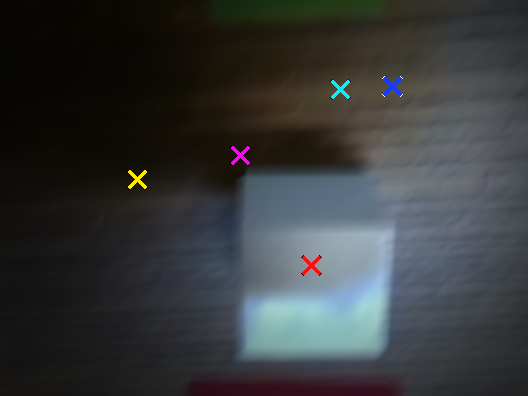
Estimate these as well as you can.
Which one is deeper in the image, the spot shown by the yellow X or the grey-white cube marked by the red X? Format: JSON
{"result": "spot shown by the yellow X"}
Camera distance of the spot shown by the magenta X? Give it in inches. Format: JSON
{"result_in": 6}
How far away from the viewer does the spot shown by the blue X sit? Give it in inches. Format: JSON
{"result_in": 6}
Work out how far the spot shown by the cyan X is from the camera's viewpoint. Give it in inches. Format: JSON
{"result_in": 6}
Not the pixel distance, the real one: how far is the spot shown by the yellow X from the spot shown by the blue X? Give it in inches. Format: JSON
{"result_in": 2}
